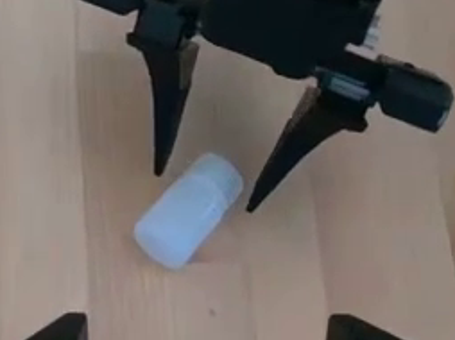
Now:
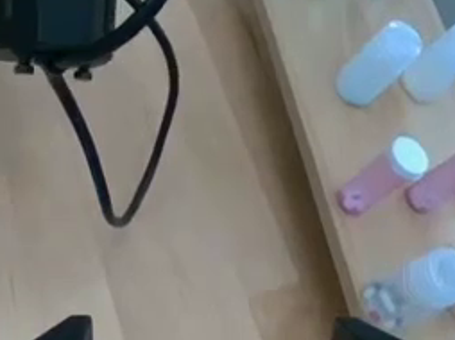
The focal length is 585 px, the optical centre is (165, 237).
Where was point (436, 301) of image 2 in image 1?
out of view
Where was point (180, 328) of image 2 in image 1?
[365, 187]
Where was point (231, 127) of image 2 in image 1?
out of view
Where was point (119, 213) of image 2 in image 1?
hidden
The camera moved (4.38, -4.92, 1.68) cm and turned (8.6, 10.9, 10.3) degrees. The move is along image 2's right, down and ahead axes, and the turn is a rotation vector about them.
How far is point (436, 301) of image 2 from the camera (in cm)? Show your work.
In image 1: out of view, so can't triangulate
Estimated depth: about 32.9 cm
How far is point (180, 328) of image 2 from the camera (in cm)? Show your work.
In image 1: (365, 187)
Lens distortion: small
Corrected for the turn = (365, 187) rotated by (-8.6, -10.9, -10.3) degrees = (243, 251)
Disparity in y = 251 - 328 = -77 px
Pixels from centre = 251 - 237 = 14 px
Depth = (focal length * move down - pixels from centre * move ahead) / disparity = (585 * (-4.92) - 14 * 1.68) / (-77) = (-2878.2 - 23.52) / (-77) = -2901.72 / (-77) = 37.7 cm
